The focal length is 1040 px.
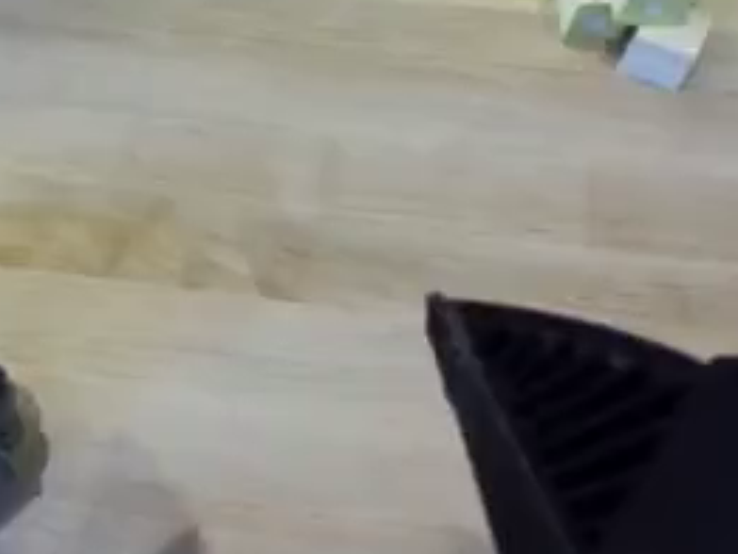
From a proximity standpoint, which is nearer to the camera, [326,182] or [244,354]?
[244,354]

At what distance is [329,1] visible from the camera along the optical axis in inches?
21.52

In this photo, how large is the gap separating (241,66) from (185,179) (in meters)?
0.07

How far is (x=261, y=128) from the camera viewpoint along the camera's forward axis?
0.51 metres

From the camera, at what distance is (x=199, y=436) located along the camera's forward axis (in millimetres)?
435

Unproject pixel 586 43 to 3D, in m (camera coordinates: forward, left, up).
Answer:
(0.550, -0.109, 0.120)

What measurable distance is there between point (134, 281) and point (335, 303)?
0.09 m

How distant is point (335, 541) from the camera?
1.395 feet

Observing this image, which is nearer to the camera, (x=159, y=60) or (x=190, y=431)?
(x=190, y=431)

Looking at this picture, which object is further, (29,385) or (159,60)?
(159,60)

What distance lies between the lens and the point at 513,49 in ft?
1.79

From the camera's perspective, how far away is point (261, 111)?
510 mm

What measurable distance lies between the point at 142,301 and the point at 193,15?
167 millimetres

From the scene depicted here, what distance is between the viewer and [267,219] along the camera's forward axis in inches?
19.07

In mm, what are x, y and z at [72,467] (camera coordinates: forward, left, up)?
(421, 123, -80)

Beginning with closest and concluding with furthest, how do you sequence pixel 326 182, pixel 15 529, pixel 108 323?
pixel 15 529
pixel 108 323
pixel 326 182

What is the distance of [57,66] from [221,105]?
0.288 ft

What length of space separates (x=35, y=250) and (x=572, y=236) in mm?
249

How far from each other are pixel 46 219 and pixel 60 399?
90mm

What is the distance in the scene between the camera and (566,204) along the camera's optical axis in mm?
509

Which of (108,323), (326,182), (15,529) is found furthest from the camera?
(326,182)

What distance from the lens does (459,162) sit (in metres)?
0.51

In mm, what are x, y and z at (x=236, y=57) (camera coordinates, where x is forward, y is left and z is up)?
(524, 68, 113)
